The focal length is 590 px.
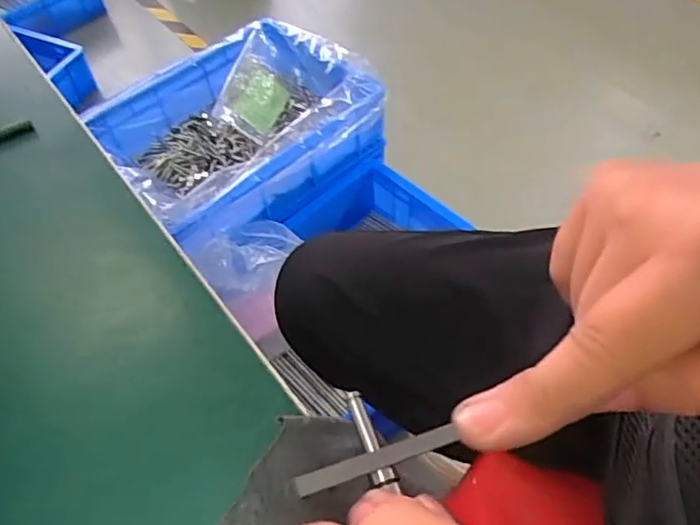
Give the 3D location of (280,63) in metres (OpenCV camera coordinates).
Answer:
(-0.113, -0.326, 0.969)

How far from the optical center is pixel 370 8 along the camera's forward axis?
1.73m

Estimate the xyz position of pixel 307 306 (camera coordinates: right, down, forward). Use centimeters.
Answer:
(-3.3, 3.4, 45.3)

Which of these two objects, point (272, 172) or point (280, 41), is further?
point (280, 41)

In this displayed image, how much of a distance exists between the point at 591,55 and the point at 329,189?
1.04 meters

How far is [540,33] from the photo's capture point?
5.267ft

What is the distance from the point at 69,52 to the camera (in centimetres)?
124.3

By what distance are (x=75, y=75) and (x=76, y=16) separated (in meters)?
0.22

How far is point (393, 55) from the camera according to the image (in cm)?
175.9

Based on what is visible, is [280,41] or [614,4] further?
[614,4]

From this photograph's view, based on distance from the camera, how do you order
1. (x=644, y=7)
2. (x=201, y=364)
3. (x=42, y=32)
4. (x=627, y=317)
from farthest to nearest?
(x=644, y=7), (x=42, y=32), (x=201, y=364), (x=627, y=317)

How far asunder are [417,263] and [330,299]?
2.83 inches

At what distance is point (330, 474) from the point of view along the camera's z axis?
150mm

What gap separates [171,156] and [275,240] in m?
0.32

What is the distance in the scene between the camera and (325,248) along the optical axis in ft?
1.60

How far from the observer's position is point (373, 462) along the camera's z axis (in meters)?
0.15

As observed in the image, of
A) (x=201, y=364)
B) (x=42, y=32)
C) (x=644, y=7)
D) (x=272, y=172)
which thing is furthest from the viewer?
(x=644, y=7)

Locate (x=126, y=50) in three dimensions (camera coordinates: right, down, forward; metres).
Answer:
(-0.523, -0.497, 1.388)

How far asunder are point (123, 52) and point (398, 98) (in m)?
0.78

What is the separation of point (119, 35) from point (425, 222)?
92.7cm

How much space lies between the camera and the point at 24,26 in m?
1.28

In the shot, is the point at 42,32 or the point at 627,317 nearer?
the point at 627,317

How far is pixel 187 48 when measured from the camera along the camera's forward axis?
1405 mm
